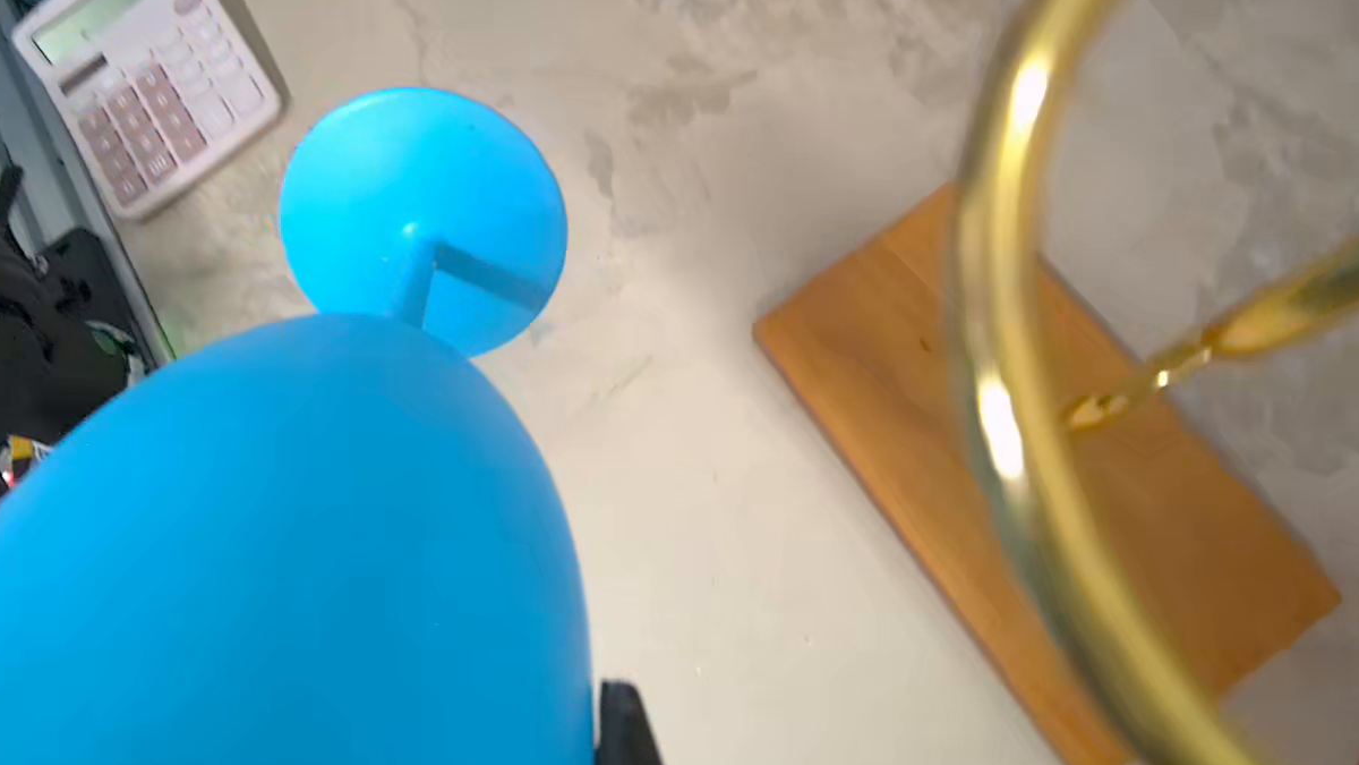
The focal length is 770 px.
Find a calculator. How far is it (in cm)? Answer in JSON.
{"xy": [145, 66], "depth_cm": 48.0}
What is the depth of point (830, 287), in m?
0.36
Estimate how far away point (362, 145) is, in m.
0.19
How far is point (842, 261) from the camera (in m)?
0.36
